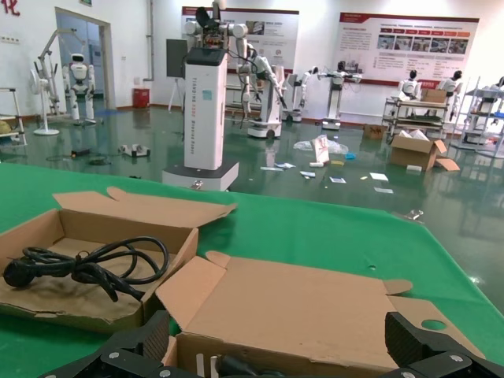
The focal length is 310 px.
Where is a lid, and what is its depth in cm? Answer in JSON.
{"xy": [150, 209], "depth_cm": 63.0}
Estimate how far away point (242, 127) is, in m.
6.253
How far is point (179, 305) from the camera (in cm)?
32.0
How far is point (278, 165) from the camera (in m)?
4.009
